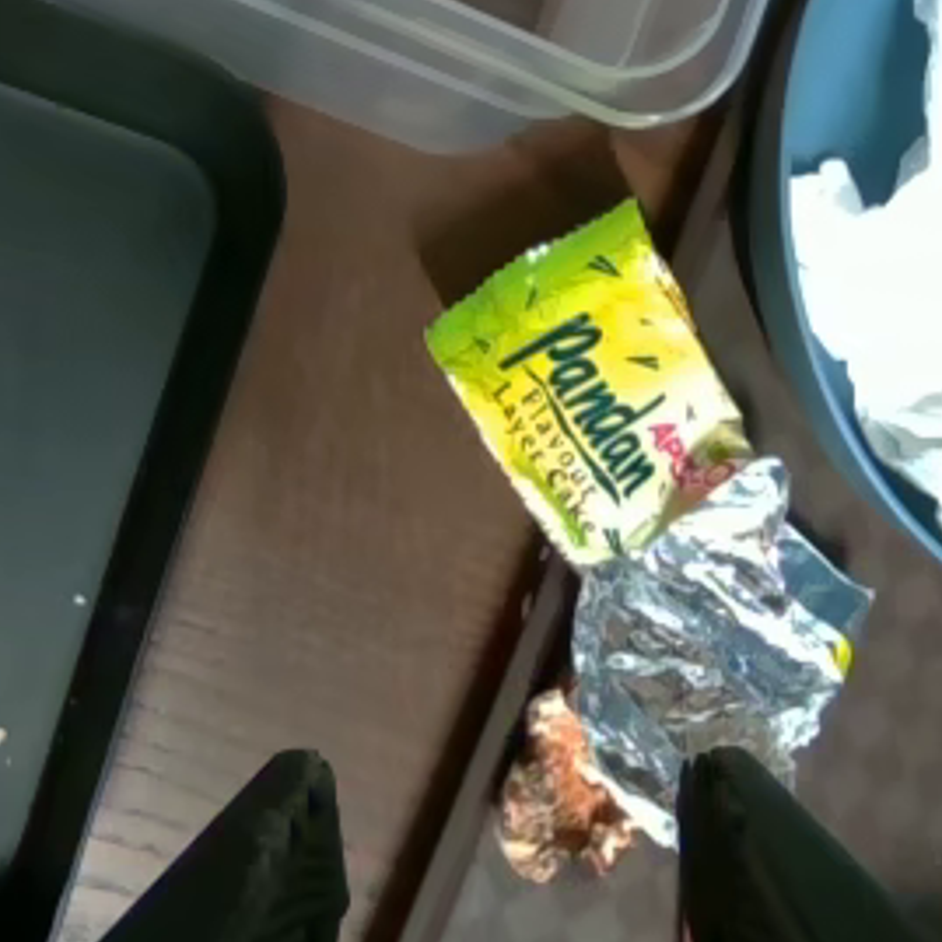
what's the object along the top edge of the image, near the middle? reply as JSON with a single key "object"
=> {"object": "clear plastic container"}
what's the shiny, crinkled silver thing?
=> It's a crumpled piece of foil, probably a wrapper.
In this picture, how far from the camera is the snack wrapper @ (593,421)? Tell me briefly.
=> 24.8 centimetres or so.
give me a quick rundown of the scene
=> A green and yellow packet lies on a brown wooden surface among crumpled litter, between the dark gripper fingers and a clear plastic container. There's a black tray on the left and a blue container holding crumpled white paper on the right.
